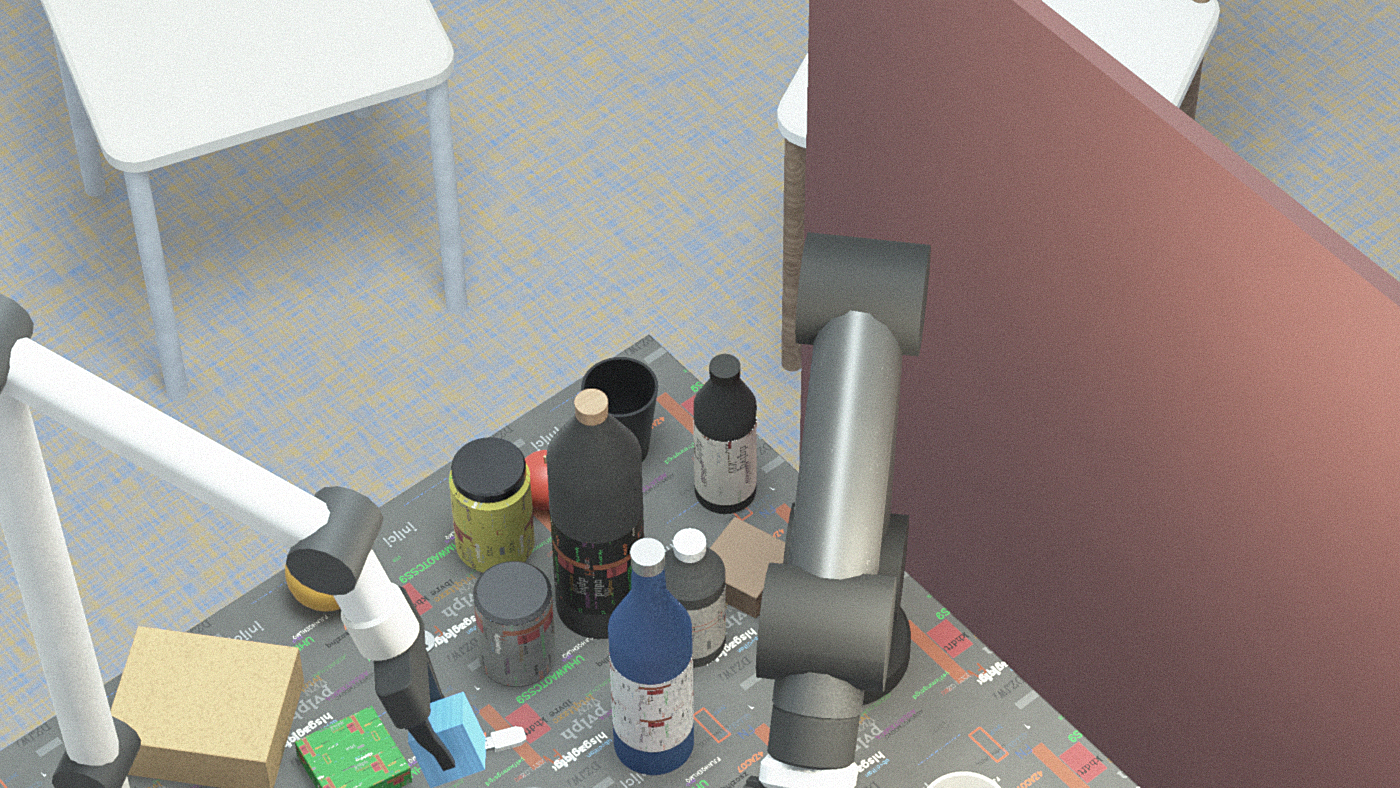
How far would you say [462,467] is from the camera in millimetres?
3474

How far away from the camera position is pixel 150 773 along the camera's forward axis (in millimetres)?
3401

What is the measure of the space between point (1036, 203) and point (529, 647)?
63.6 cm

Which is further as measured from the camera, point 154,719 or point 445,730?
point 154,719

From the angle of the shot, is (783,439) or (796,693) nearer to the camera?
(796,693)

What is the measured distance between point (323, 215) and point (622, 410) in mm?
1307

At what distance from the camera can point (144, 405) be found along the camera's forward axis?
9.139 feet

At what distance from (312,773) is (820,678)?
0.58m

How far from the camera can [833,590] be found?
3053 mm

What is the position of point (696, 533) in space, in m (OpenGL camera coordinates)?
(-0.003, -0.130, -3.385)

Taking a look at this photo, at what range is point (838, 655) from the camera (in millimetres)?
3042

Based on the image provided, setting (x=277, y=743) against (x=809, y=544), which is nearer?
(x=809, y=544)

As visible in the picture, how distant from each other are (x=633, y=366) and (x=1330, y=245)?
2.595 feet

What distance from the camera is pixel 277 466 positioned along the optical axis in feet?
15.05

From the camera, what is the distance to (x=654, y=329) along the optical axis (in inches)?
185.98

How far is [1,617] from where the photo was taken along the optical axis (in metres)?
4.44

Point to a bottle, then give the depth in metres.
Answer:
(699, 592), 3.395 metres

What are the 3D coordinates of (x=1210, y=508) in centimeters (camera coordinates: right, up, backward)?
(48.8, -10.9, -347.4)
